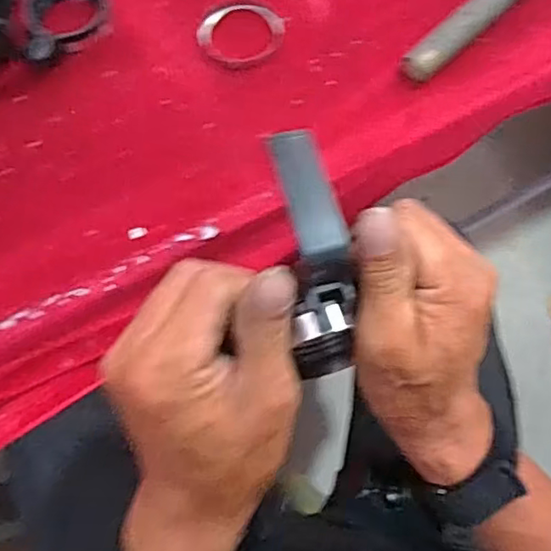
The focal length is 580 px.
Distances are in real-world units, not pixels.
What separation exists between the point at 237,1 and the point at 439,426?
0.437 metres

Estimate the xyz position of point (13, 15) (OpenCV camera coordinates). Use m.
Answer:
(-0.221, -0.226, 0.505)

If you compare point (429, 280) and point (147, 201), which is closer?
point (429, 280)

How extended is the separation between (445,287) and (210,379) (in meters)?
0.111

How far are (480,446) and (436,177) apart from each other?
1.072m

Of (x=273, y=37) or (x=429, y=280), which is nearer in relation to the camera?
(x=429, y=280)

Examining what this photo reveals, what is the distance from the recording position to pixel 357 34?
0.521 metres

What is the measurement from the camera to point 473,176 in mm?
1297

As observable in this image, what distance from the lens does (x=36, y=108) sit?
0.521 m

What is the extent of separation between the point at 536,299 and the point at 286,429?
103.4 centimetres

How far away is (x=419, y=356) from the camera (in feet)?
0.854

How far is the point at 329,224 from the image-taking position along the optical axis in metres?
0.259

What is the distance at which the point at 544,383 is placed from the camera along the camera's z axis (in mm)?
1121

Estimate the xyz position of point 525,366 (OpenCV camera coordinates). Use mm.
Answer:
(506, 177, 1124)

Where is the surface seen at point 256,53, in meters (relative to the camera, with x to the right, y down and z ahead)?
(-0.014, -0.208, 0.521)

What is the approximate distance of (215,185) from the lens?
49.3 centimetres

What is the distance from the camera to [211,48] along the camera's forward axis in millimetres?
523

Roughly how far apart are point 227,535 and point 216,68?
1.266 ft

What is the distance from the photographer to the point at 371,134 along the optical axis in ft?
1.632

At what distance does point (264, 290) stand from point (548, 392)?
105.5cm
